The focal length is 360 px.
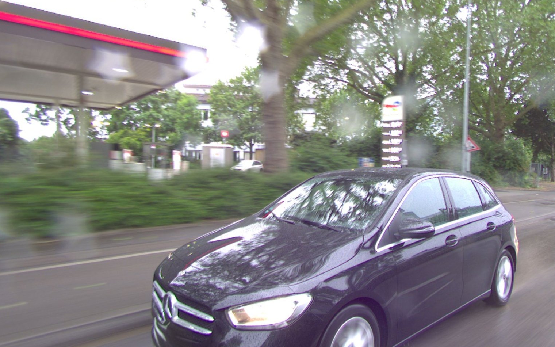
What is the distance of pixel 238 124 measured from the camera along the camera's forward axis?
148 ft

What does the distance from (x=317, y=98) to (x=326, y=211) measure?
28.4 meters

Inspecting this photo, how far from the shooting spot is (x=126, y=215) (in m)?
7.40

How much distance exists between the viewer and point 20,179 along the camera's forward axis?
7271 millimetres

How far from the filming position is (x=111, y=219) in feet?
23.4

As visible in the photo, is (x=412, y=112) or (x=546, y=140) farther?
(x=546, y=140)

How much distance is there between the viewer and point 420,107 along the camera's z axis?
2712cm

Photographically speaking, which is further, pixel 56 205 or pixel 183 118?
pixel 183 118

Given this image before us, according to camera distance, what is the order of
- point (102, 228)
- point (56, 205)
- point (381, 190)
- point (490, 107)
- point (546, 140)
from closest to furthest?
point (381, 190) < point (56, 205) < point (102, 228) < point (490, 107) < point (546, 140)

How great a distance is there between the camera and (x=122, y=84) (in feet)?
61.5

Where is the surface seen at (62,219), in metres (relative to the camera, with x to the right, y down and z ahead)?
(-3.90, 0.80, 6.77)

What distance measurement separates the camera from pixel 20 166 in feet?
26.2

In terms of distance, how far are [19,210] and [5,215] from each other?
20 cm

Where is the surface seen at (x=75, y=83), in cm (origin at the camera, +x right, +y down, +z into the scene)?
(-894, -388, 1649)

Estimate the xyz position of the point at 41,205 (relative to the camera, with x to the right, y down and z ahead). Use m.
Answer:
(-4.24, 0.55, 6.72)

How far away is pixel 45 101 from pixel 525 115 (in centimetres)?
4019

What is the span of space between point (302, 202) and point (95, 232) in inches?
187

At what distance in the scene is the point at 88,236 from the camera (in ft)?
22.0

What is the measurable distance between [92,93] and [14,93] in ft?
15.5

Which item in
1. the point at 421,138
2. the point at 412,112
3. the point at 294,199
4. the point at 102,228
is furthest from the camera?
the point at 421,138

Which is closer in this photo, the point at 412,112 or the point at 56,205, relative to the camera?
the point at 56,205

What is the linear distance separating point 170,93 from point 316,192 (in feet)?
150

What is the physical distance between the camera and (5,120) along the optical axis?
33.6 meters
